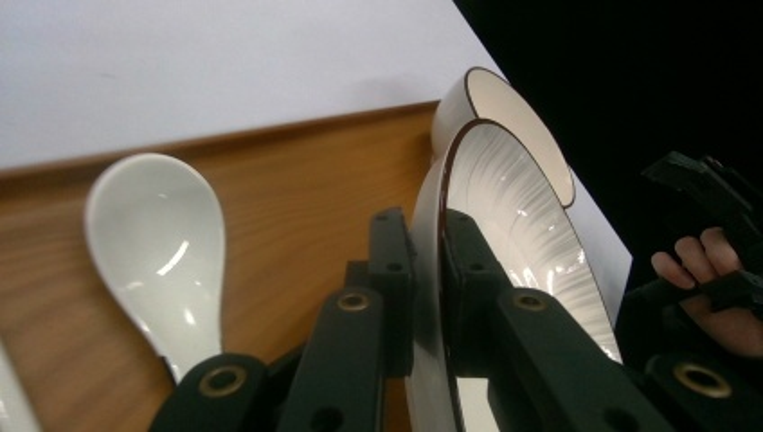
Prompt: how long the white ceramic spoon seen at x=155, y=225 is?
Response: ~65 mm

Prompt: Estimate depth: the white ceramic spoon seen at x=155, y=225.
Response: ~136 mm

